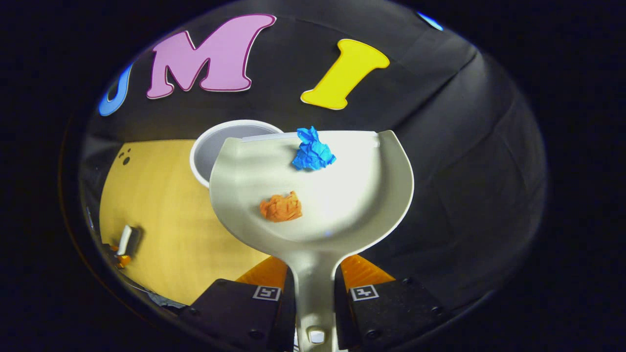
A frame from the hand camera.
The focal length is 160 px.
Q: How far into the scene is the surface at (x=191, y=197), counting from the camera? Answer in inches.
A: Around 13.9 inches
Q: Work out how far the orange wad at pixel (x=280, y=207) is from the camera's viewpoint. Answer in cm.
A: Around 15.6 centimetres
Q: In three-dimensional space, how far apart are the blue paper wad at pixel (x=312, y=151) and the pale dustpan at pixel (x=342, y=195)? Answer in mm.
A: Around 65 millimetres
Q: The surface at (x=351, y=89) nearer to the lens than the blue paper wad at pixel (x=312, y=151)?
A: No
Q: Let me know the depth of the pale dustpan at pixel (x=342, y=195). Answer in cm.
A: Around 17.1 centimetres
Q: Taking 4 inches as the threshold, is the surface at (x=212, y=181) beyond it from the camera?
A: Yes
